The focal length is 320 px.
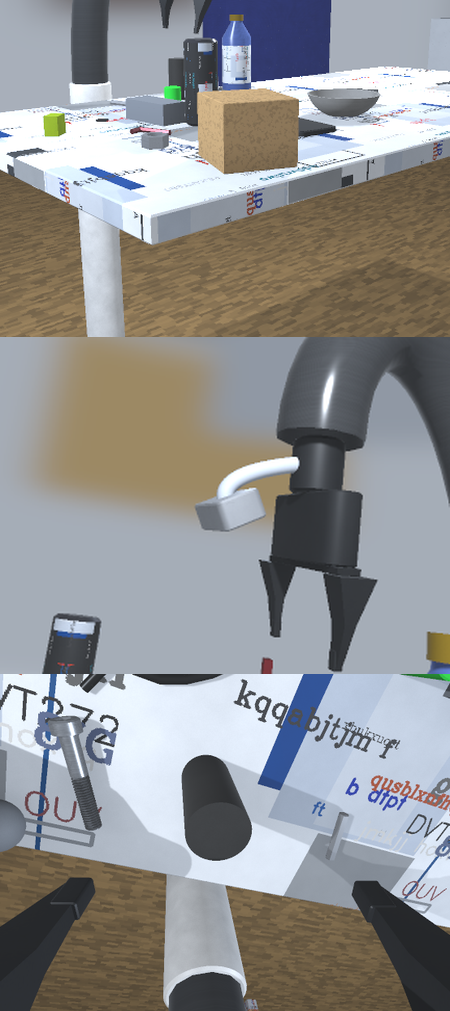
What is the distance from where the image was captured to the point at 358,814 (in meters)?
0.274

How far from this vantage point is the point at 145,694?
20.2 centimetres

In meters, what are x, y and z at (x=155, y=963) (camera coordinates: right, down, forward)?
(-0.328, 0.566, 1.531)

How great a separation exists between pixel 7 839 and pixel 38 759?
0.186 ft

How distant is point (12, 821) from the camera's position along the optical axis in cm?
20.9

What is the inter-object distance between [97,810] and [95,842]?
0.034 m

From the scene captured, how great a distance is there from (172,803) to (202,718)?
2.64 inches

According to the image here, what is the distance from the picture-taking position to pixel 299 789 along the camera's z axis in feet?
0.831

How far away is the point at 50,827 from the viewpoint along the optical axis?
0.241m

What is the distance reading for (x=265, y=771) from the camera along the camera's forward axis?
0.241 m

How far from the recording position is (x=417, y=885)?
332 mm

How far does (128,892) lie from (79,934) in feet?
1.003

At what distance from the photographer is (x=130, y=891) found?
1.289m

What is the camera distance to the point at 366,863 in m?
0.305

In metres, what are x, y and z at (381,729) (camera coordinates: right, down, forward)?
(0.117, -0.085, 0.236)

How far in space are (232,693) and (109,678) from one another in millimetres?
78

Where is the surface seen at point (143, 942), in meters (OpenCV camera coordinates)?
(-0.365, 0.446, 1.449)

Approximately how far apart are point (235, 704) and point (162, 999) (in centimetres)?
176.1
